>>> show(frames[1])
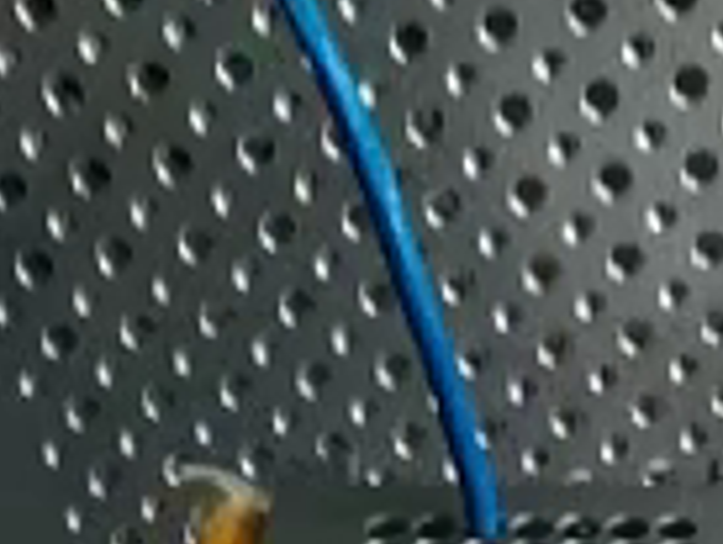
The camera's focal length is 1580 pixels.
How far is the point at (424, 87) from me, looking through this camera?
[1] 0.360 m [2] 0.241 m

1

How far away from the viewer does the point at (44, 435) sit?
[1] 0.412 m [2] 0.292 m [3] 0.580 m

1

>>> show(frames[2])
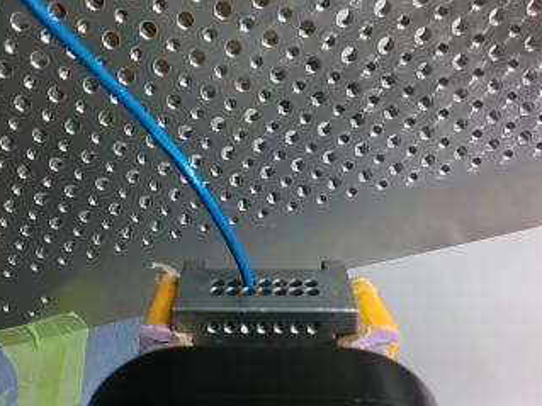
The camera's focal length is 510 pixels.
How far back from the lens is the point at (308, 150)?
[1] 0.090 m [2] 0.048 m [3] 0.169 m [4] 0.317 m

4

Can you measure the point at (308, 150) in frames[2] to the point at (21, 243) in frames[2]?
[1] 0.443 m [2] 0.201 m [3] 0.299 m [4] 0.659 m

2

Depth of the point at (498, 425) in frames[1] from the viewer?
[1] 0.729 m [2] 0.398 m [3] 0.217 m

2

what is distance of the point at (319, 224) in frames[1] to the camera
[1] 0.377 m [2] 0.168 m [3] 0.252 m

1

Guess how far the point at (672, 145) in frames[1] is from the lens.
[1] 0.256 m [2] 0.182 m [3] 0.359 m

3

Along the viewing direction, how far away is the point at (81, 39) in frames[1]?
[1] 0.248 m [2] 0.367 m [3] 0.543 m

2

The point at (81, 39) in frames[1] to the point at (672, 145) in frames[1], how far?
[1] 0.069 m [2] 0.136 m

2

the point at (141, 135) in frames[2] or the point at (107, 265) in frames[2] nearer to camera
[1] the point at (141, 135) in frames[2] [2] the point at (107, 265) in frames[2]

1

